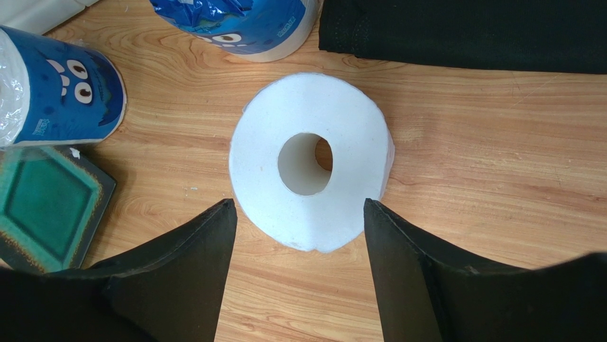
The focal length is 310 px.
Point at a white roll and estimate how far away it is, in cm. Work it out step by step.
Position in the image: (300, 200)
Opposite edges: (275, 239), (344, 81)
Size in pixels = √((344 − 275)² + (239 − 81)²) = 172 px
Actual size ≈ 10.9 cm
Depth = focal length × actual size / size in pixels = 310 × 10.9 / 172 = 19.6 cm
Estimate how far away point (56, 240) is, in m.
0.410
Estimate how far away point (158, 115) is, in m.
0.353
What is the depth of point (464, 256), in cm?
7.7
